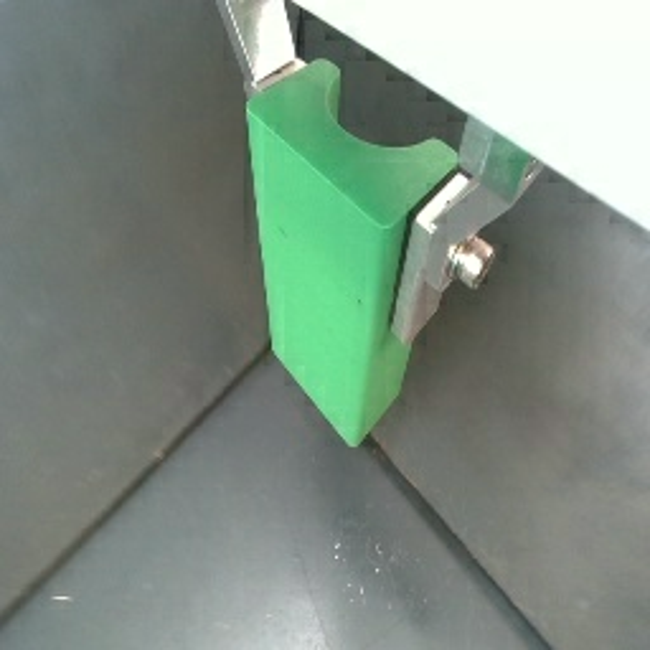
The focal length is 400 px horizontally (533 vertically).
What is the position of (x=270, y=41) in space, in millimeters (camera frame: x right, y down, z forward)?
(-17, -76, 140)

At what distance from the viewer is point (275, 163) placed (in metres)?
0.136

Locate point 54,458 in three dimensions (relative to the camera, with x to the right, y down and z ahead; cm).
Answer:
(-15.3, 5.7, 22.9)

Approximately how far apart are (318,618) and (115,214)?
0.695 ft

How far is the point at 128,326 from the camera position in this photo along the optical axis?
0.243m

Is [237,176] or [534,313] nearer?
[534,313]

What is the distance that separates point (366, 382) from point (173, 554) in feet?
0.524

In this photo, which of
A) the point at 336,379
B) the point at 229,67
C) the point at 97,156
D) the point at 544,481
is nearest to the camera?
the point at 336,379

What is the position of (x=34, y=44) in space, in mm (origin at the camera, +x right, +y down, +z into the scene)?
(-152, -115, 212)

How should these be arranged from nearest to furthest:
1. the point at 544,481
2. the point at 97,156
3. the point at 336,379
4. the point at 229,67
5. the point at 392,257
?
1. the point at 392,257
2. the point at 336,379
3. the point at 544,481
4. the point at 97,156
5. the point at 229,67

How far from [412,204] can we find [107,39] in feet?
0.691

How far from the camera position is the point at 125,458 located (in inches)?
9.76

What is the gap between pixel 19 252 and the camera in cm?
21.5

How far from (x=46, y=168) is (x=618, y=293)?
29.7cm

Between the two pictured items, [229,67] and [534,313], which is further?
[229,67]

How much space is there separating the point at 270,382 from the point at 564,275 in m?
0.187

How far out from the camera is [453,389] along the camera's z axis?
22.6 cm

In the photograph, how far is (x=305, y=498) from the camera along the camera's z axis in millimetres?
250

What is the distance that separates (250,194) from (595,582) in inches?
10.10

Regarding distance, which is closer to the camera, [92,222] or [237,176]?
[92,222]

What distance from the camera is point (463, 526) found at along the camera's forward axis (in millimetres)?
223

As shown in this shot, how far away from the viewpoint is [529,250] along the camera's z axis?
20.4cm

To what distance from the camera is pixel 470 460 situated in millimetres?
220
